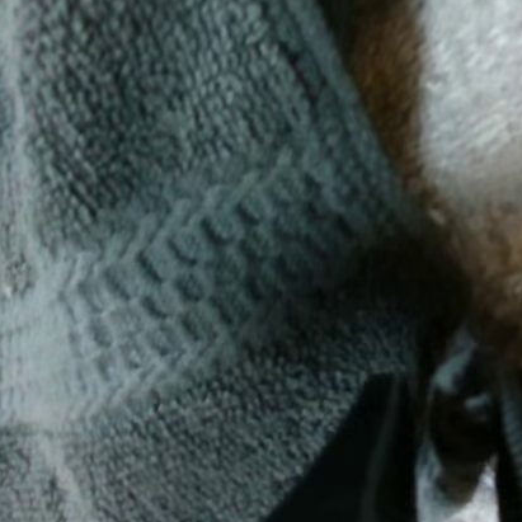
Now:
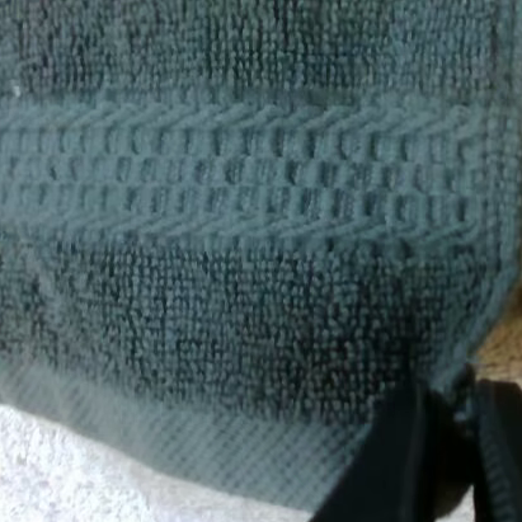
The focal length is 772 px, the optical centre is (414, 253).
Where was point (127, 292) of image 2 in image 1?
out of view
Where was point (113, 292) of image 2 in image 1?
out of view
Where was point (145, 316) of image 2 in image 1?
out of view
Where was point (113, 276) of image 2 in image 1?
out of view
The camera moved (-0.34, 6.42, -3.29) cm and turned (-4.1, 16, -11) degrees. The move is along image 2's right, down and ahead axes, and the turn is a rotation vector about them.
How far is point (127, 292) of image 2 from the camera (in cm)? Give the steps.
Match in image 1: out of view, so can't triangulate
Estimated depth ≈ 15.0 cm
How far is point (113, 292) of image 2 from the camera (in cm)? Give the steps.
Match in image 1: out of view, so can't triangulate
Estimated depth ≈ 15.2 cm
